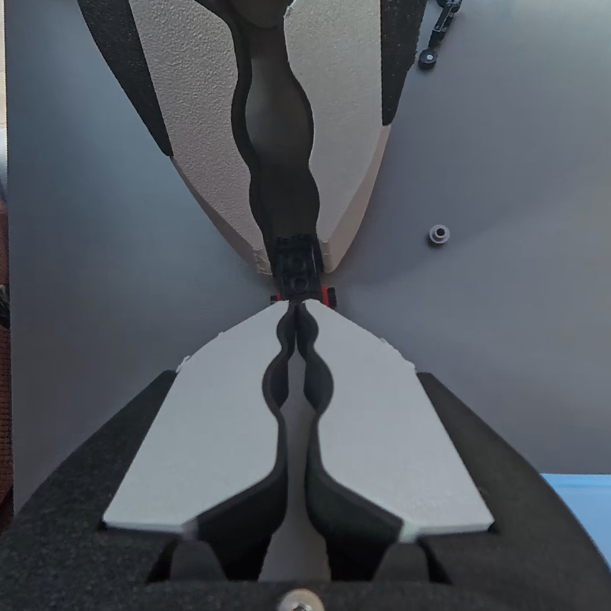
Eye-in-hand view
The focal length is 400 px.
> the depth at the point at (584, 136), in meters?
0.175 m.
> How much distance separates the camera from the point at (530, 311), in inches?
6.3 in.
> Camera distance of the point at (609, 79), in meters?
0.181 m.
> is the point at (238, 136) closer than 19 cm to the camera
Yes.
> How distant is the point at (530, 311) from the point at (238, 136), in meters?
0.125 m.
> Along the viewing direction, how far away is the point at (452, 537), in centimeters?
6.0 cm.
